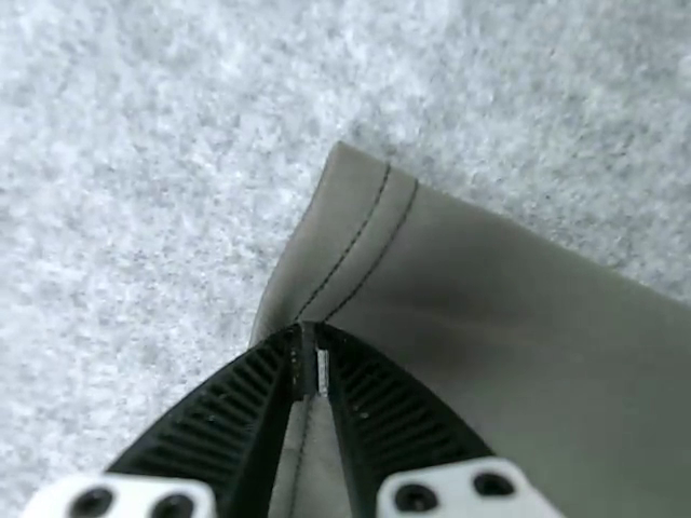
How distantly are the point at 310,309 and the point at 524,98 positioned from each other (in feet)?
0.22

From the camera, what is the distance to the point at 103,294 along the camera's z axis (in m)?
0.12

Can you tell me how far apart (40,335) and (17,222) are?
29 mm

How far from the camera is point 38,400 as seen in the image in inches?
5.03

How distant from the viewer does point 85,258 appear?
114mm

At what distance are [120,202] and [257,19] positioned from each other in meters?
0.05

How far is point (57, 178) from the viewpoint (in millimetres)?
108

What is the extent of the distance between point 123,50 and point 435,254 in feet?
0.26

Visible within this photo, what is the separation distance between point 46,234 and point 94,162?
0.02 m

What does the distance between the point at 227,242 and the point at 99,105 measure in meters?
0.04

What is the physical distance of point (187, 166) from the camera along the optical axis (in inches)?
4.22

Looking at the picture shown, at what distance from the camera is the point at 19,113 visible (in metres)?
0.10

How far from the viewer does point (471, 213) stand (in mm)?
111

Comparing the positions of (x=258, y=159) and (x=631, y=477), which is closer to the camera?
(x=258, y=159)

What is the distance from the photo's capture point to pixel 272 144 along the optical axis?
0.10 m

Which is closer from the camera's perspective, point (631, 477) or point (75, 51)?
point (75, 51)

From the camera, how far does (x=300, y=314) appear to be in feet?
0.40

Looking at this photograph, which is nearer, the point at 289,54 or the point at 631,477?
the point at 289,54

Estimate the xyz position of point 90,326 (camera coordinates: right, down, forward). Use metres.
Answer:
(-0.059, 0.018, 0.120)

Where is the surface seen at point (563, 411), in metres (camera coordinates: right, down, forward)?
(0.060, 0.042, 0.129)

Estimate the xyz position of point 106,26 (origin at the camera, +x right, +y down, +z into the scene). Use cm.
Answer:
(-4.5, -4.5, 9.7)
